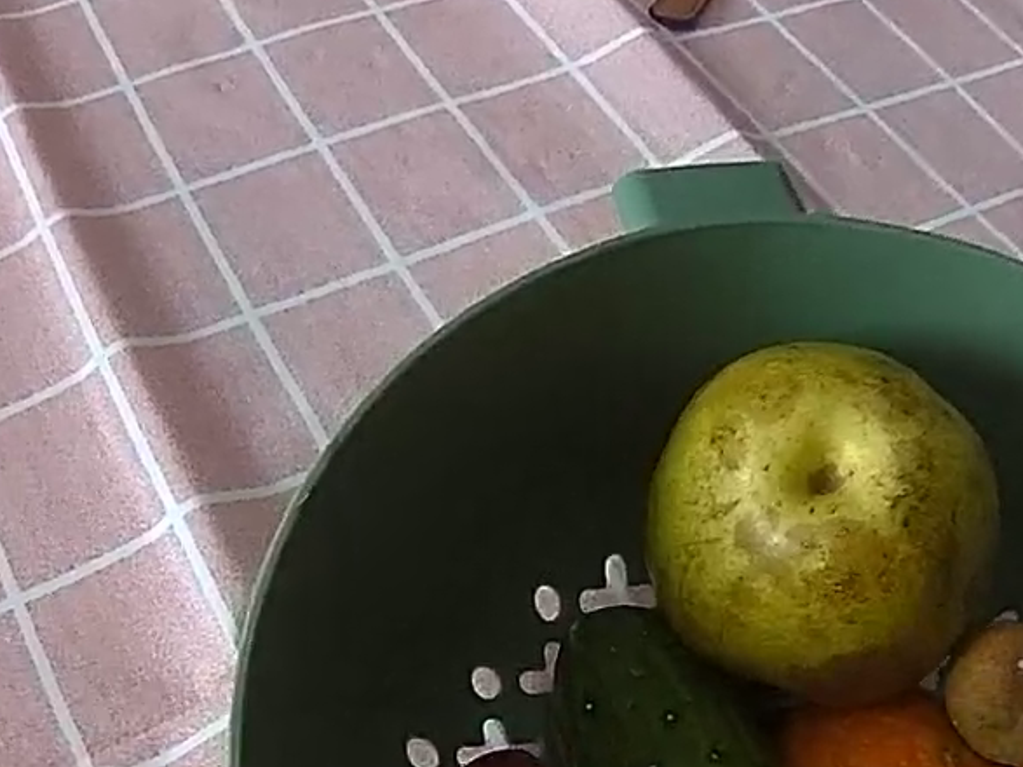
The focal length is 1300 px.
**Suppose the lens faces north horizontally: is the yellow pear more to the east or west of the image centre?**
east

**To slide the green colander bowl @ column 907, row 286 to the nearest side edge of the photo, which way should it move, left or right?**
right

